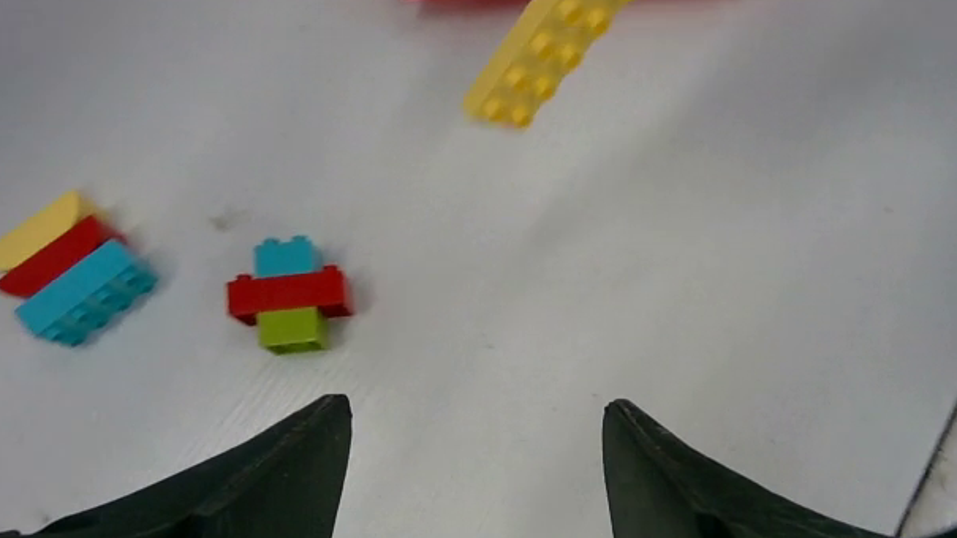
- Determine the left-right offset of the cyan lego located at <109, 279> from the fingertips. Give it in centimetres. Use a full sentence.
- Centering the tool tip on the cyan lego located at <109, 279> calls for a sideways translation of 20cm left.
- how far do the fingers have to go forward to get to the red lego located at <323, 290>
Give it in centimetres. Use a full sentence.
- For the fingertips to be even with the red lego located at <323, 290>, the arm must advance 15cm.
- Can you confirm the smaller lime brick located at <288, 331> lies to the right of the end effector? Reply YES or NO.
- NO
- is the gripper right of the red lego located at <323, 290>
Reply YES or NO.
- YES
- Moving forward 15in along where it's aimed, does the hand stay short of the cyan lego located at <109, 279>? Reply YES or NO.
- NO
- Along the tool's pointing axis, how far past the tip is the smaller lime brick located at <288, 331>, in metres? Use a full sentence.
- Moving straight along its axis, the tool tip reaches the level of the smaller lime brick located at <288, 331> after 0.13m.
